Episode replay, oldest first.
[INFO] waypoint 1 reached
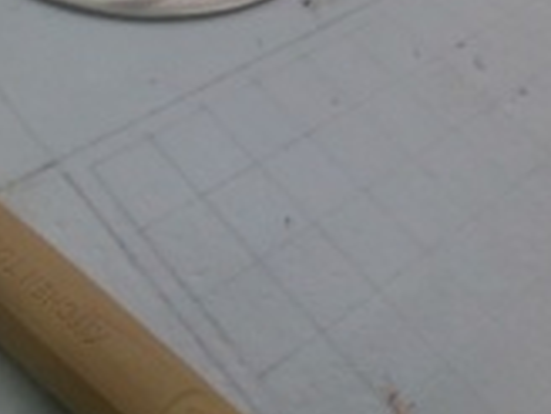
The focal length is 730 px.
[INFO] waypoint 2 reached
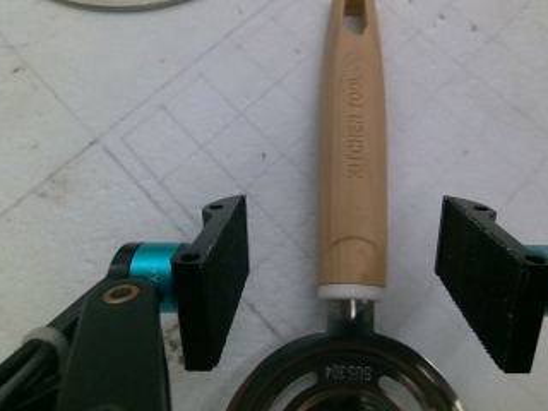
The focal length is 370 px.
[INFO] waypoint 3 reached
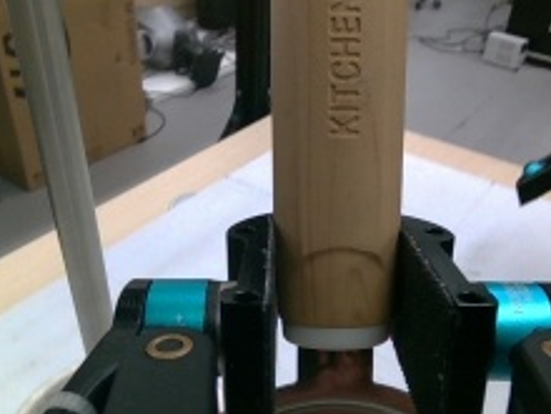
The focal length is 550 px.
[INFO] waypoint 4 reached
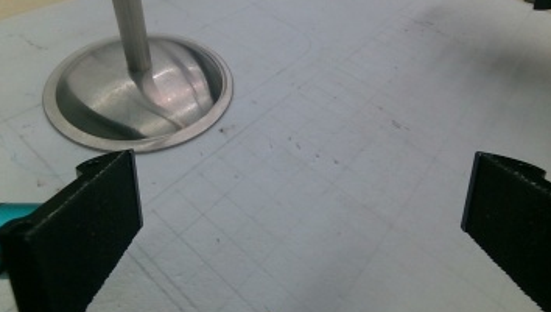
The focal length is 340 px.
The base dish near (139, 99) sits 25.8 centimetres from the camera.
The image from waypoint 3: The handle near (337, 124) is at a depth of 8.6 centimetres.
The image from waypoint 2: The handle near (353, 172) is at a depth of 11.7 centimetres.
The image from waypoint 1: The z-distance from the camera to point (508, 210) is 21.3 centimetres.
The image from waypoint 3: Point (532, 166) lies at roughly 43.9 centimetres from the camera.
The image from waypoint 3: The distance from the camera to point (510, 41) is 304.1 centimetres.
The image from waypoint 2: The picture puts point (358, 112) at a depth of 12.4 centimetres.
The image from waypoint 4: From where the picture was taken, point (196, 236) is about 20.3 centimetres away.
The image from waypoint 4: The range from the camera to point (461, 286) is 20.7 centimetres.
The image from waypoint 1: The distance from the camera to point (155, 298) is 17.4 centimetres.
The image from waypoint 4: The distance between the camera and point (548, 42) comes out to 42.4 centimetres.
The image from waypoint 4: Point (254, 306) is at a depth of 18.3 centimetres.
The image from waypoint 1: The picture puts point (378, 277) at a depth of 19.1 centimetres.
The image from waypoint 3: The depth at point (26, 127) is 169.3 centimetres.
